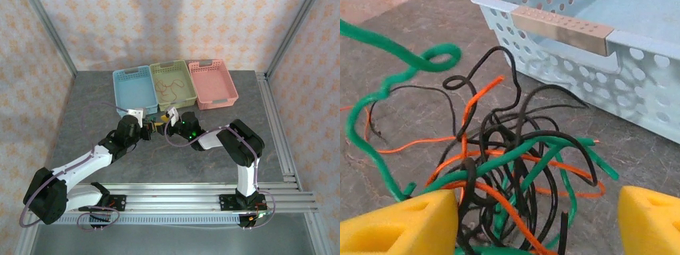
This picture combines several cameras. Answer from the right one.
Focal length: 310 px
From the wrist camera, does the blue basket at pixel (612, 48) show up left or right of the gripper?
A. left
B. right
B. right

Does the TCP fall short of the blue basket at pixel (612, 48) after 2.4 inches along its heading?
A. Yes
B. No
A. Yes

